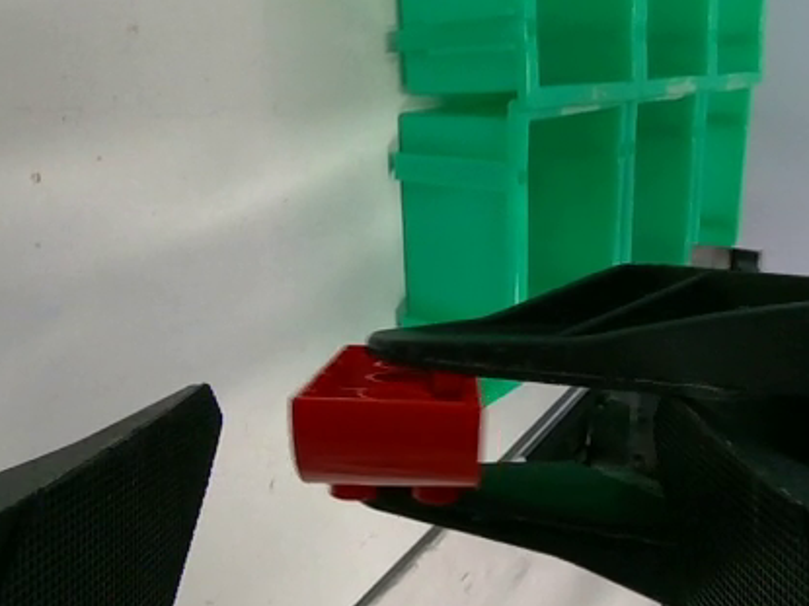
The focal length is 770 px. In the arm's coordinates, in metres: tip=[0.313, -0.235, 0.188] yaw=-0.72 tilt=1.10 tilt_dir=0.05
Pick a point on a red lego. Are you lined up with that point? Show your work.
Red lego: pixel (388, 421)
Going straight down, the gripper lands at: (8, 292)
Offset right in the picture ≈ -0.022 m, after correcting for the viewing angle (in raw pixels, the point is right of the landing spot)
Offset up in the picture ≈ 0.004 m
Picture right, in the arm's axes = (cos(yaw), sin(yaw)) = (cos(-0.72), sin(-0.72)) = (0.752, -0.659)
Picture up, in the arm's axes = (-sin(yaw), cos(yaw)) = (0.659, 0.752)
Move = offset right · picture right + offset up · picture up = -0.022 · (0.752, -0.659) + 0.004 · (0.659, 0.752) = (-0.014, 0.018) m
Target = tip + move = (0.313, -0.235) + (-0.014, 0.018) = (0.299, -0.217) m
Length of the move = √((-0.014)² + 0.018²) = 0.023 m
Lined up (within 0.02 m)? 0.023 ≥ 0.02, so no
